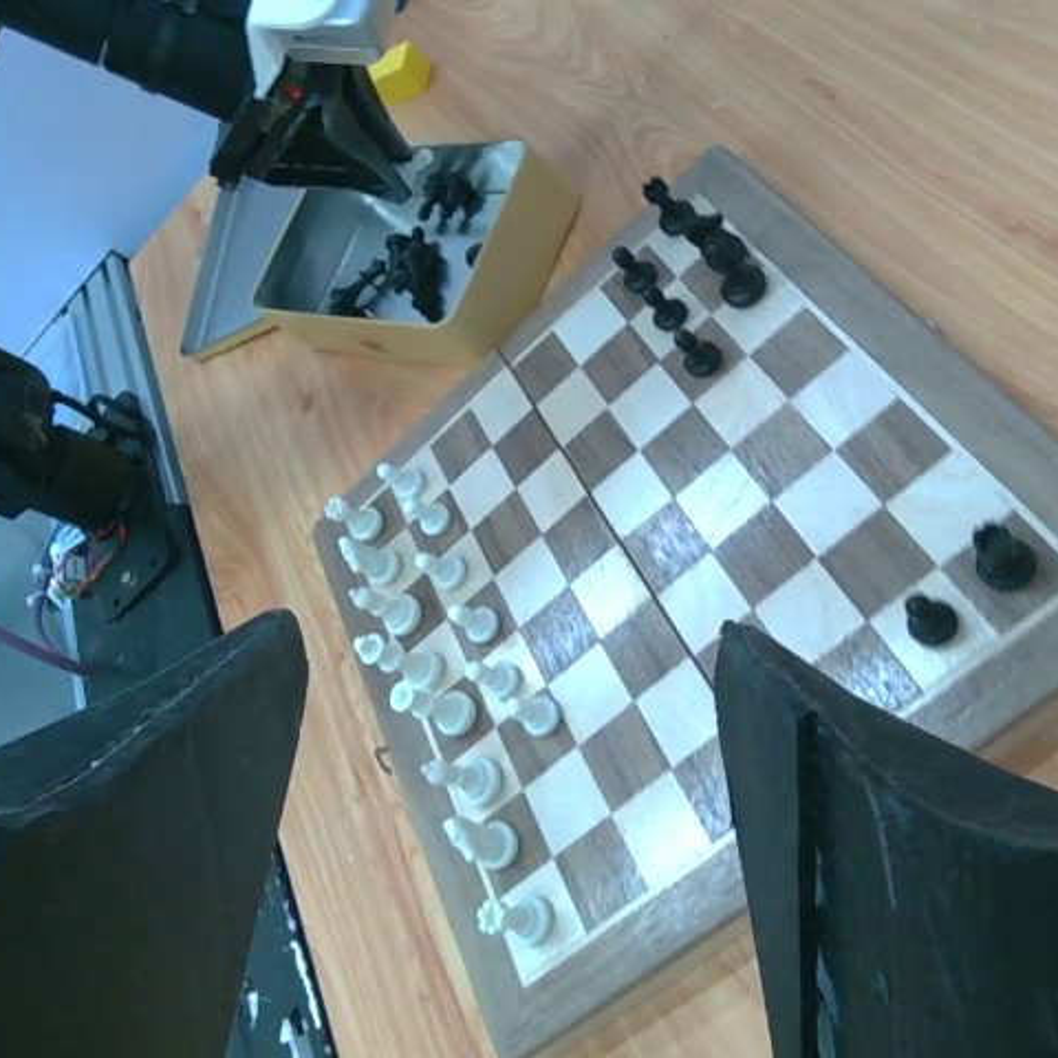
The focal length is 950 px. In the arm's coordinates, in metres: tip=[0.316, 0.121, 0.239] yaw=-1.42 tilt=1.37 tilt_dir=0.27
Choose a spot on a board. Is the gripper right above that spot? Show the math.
Board: at (763, 494)
Spot straight below the gripper: (879, 825)
Error right in the picture: about -0.020 m
Error up in the picture: about 0.121 m
Picture right, in the arm's axes = (cos(yaw), sin(yaw)) = (cos(-1.42), sin(-1.42)) = (0.150, -0.989)
Picture up, in the arm's axes = (-sin(yaw), cos(yaw)) = (0.989, 0.150)
Move = error right * picture right + error up * picture up = -0.020 * (0.150, -0.989) + 0.121 * (0.989, 0.150) = (0.117, 0.038) m
New position = tip + move = (0.316, 0.121) + (0.117, 0.038) = (0.433, 0.159) m
Length of the move = sqrt(0.117^2 + 0.038^2) = 0.123 m
Lined up (within 0.02 m)? 0.123 >= 0.02, so no
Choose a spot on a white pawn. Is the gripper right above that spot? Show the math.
White pawn: at (472, 618)
Spot straight below the gripper: (879, 825)
Error right in the picture: about -0.152 m
Error up in the picture: about 0.096 m
Picture right, in the arm's axes = (cos(yaw), sin(yaw)) = (cos(-1.42), sin(-1.42)) = (0.150, -0.989)
Picture up, in the arm's axes = (-sin(yaw), cos(yaw)) = (0.989, 0.150)
Move = error right * picture right + error up * picture up = -0.152 * (0.150, -0.989) + 0.096 * (0.989, 0.150) = (0.072, 0.165) m
New position = tip + move = (0.316, 0.121) + (0.072, 0.165) = (0.388, 0.286) m
Length of the move = sqrt(0.072^2 + 0.165^2) = 0.180 m
Lined up (within 0.02 m)? 0.180 >= 0.02, so no
